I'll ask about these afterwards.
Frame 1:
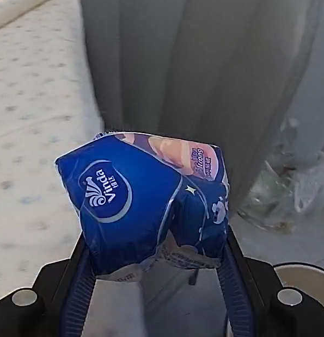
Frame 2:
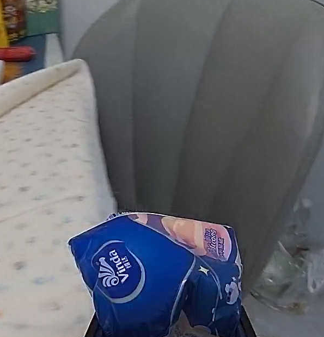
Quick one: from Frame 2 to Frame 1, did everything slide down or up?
Up
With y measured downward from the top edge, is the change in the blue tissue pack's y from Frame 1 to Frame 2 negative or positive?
Positive
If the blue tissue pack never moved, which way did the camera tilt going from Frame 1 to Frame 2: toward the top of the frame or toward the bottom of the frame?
Toward the top of the frame
